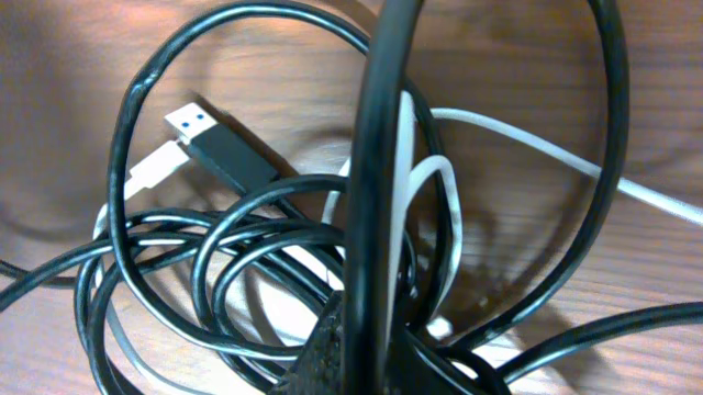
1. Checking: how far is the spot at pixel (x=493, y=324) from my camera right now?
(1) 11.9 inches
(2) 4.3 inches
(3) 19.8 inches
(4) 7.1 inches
2
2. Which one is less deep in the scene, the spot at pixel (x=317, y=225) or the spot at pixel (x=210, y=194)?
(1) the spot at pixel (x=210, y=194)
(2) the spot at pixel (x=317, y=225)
2
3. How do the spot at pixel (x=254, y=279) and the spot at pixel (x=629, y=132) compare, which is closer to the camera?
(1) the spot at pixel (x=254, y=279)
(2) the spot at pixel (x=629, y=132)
2
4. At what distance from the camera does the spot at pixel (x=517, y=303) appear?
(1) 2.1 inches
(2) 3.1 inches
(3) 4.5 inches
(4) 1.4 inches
3
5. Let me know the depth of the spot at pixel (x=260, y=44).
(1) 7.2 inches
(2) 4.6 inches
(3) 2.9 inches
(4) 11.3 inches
2
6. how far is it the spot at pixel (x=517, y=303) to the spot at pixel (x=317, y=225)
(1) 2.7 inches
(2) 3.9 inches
1
